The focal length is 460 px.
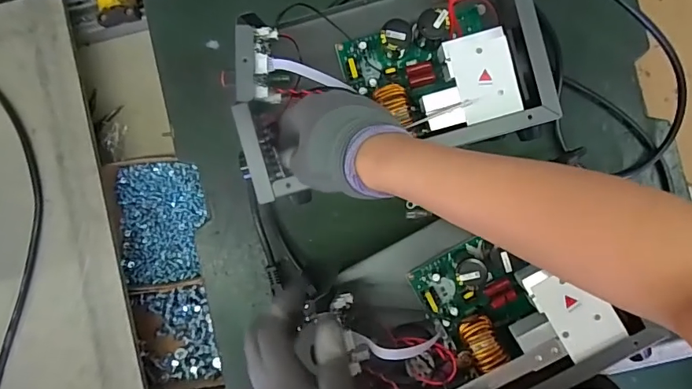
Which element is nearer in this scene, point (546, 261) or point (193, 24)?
point (546, 261)

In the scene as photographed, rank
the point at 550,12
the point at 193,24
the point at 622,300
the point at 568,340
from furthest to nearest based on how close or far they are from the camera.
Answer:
the point at 193,24 → the point at 550,12 → the point at 568,340 → the point at 622,300

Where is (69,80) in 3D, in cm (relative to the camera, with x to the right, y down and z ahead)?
(-35.1, -14.8, 59.8)

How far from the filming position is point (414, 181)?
32.9 centimetres

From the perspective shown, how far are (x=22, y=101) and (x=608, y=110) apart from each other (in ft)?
2.39

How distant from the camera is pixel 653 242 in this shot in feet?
0.84

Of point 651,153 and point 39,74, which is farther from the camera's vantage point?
point 39,74

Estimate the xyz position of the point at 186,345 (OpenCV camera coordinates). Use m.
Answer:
(-0.216, 0.204, 0.660)

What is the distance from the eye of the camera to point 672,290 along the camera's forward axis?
0.819 ft

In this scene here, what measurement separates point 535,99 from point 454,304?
0.22 metres

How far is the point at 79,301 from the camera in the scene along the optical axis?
608 millimetres

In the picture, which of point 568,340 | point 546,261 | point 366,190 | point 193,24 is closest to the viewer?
point 546,261

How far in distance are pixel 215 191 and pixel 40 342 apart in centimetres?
29.6

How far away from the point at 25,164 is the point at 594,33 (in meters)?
0.72

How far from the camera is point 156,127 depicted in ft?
2.18

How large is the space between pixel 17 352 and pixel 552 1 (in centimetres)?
78.1

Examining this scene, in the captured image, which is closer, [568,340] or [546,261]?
[546,261]

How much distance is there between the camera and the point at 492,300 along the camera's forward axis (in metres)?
0.45

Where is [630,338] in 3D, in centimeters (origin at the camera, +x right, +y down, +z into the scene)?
(23.9, 12.0, 38.1)

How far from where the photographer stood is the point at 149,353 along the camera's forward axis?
66.3cm

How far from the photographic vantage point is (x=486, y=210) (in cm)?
31.9

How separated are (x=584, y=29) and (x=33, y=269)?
734 mm

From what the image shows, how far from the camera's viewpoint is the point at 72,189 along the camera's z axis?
608mm
